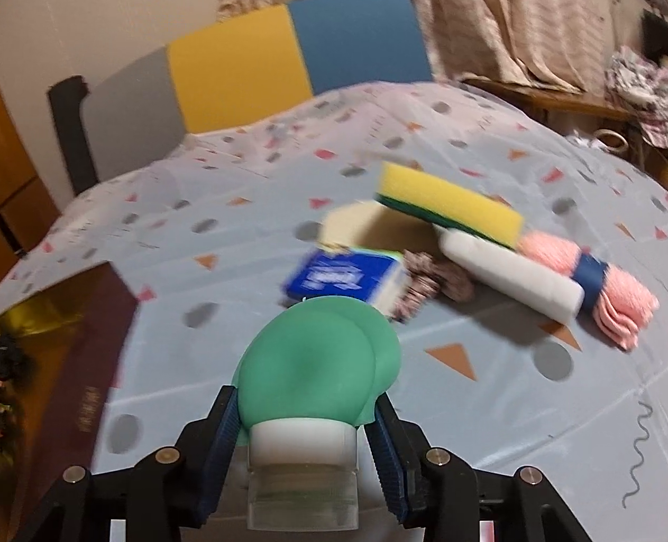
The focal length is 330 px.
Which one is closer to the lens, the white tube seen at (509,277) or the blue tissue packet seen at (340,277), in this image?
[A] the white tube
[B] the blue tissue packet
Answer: A
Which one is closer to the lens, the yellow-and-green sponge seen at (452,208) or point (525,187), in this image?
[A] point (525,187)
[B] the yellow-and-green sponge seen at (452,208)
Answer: B
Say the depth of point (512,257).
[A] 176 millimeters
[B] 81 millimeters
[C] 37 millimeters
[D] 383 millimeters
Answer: A
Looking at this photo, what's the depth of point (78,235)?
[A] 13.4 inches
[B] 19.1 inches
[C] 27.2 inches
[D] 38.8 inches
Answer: B
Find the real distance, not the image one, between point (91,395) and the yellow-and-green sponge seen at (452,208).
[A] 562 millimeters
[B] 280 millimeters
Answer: B
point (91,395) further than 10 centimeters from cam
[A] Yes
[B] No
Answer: A
